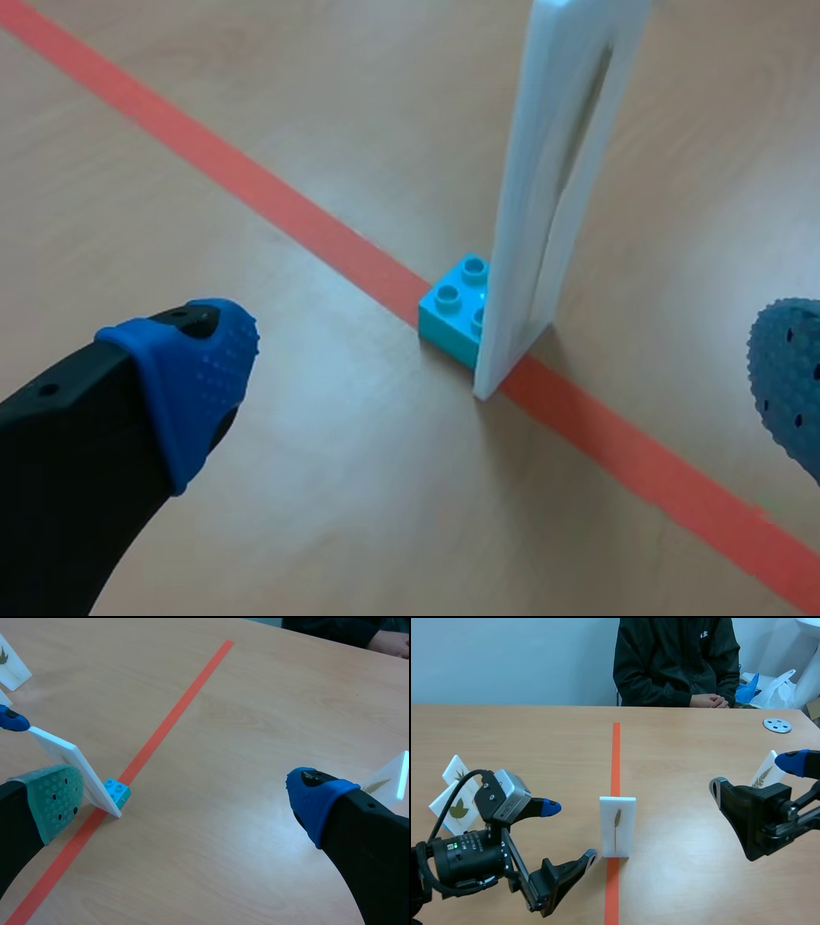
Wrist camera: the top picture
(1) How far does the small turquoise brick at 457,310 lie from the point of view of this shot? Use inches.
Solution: 8.7 inches, roughly.
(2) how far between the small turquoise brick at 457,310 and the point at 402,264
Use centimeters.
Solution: I'd say 4.3 centimeters.
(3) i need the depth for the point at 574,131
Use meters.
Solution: It's roughly 0.146 meters from the lens.
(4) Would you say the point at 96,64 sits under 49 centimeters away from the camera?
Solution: Yep.
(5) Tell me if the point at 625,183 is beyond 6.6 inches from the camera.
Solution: Yep.
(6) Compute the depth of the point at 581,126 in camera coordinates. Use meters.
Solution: 0.147 meters or so.
